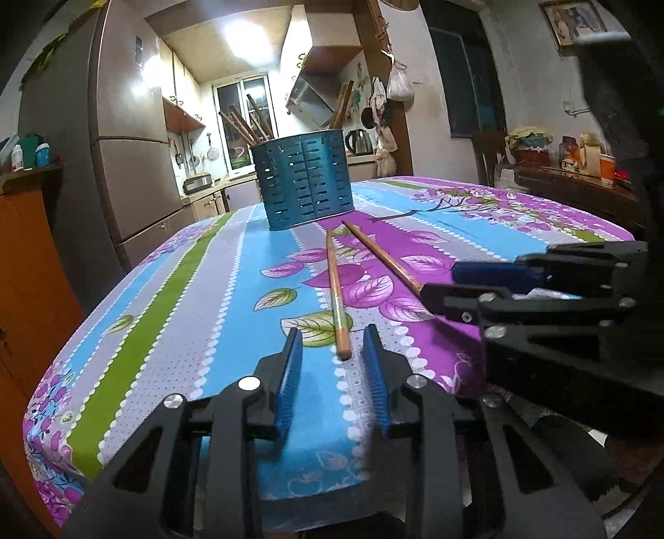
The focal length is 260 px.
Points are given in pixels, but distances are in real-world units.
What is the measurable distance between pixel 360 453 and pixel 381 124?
66.13 inches

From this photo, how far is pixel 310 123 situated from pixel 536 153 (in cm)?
266.2

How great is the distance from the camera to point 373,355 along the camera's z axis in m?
0.10

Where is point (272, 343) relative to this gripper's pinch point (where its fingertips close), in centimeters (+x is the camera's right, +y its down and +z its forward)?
(-3.7, 0.7, 1.8)

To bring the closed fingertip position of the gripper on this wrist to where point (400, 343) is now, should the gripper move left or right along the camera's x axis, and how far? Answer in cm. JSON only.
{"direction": "right", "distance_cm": 3.6}

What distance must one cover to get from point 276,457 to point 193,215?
1717mm

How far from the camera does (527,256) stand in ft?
0.36

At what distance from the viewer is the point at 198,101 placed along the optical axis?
2.29 meters

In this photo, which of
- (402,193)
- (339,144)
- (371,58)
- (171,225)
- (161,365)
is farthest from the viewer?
(371,58)

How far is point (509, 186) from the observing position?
1.44 m

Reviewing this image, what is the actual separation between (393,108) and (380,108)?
0.08 metres

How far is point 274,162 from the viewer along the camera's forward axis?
348mm

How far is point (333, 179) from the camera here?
385 mm

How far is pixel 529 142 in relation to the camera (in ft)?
4.45

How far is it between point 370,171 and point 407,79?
0.71 metres

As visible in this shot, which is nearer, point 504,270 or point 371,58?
point 504,270

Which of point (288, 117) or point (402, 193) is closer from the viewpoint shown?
point (402, 193)

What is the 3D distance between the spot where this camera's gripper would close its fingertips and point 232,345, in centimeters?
6.8

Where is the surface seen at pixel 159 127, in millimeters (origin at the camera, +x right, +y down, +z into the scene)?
(-811, -689, 834)

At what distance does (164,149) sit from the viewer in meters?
0.90

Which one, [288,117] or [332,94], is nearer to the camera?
[332,94]

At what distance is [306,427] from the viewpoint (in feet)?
0.30

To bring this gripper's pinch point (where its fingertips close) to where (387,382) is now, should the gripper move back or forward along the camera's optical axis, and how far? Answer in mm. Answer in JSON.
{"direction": "back", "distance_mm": 52}

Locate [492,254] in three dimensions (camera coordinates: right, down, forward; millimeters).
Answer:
(143, -18, 197)

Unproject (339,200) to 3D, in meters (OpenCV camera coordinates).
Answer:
(0.009, -0.120, 0.403)

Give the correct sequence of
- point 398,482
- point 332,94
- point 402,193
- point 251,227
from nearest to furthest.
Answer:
point 398,482 → point 251,227 → point 402,193 → point 332,94

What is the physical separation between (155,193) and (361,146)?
142.7 centimetres
